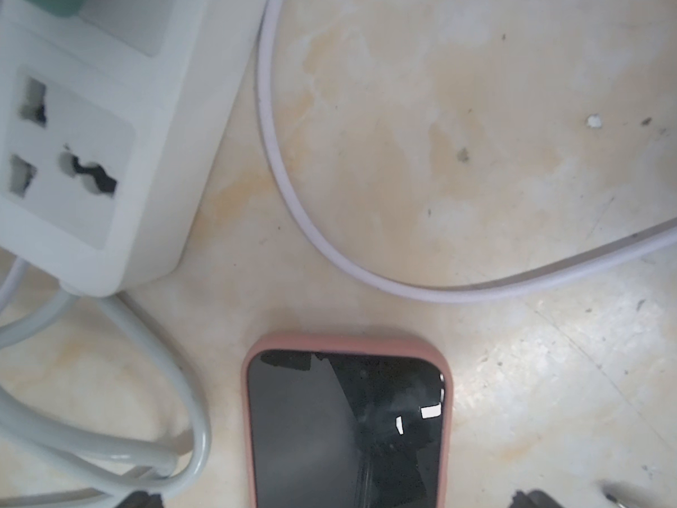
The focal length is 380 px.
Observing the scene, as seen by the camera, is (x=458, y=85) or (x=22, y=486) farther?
(x=22, y=486)

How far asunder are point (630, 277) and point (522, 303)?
3.1 centimetres

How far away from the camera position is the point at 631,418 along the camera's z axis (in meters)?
0.129

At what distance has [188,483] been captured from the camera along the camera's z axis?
143mm

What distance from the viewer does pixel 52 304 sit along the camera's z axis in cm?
12.0

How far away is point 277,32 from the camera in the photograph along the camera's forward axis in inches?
4.40

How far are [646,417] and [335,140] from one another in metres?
0.134

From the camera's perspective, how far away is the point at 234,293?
0.131 meters

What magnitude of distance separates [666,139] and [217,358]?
153mm

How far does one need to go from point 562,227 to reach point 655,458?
0.086m

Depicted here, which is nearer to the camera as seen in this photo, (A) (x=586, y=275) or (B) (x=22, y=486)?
(A) (x=586, y=275)

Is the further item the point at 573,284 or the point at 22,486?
the point at 22,486

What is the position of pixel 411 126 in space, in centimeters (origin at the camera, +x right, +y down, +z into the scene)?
(2.1, -3.4, 11.5)

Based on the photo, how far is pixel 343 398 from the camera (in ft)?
0.423

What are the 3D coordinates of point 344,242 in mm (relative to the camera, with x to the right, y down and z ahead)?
(2, -3, 124)

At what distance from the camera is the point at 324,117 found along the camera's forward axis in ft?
0.381

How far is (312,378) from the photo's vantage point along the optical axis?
0.128 metres
